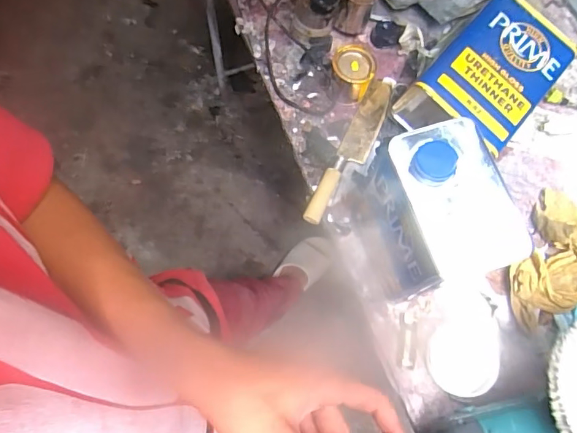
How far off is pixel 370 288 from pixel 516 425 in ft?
0.82

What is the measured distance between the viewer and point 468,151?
2.197 ft

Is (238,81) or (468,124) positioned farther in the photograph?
(238,81)

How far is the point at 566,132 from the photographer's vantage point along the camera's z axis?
0.78m

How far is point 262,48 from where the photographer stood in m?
0.83

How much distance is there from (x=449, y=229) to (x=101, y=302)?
541 millimetres

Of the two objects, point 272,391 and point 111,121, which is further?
point 111,121

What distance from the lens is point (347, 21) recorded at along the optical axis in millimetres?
816

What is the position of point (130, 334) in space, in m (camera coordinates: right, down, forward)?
(-0.102, 0.076, 0.293)

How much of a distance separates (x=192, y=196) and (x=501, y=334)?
1.04 metres

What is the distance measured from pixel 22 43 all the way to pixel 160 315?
1872 mm

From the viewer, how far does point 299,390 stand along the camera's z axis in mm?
288

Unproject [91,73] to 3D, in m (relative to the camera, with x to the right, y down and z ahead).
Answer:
(-0.736, -0.531, 1.672)

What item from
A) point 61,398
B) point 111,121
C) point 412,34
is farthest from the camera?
point 111,121

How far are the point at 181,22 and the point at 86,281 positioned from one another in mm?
1646

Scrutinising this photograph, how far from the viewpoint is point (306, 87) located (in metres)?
0.81

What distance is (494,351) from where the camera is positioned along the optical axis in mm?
650

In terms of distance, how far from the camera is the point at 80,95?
1669 millimetres

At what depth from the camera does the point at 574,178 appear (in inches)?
29.81

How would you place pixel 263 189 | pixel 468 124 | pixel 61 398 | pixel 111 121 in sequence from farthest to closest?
pixel 111 121
pixel 263 189
pixel 468 124
pixel 61 398

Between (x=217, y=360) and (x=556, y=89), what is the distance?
0.78 meters

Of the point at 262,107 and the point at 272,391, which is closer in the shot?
the point at 272,391

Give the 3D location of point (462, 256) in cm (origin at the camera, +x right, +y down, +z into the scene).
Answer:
(26.4, 6.0, 69.2)
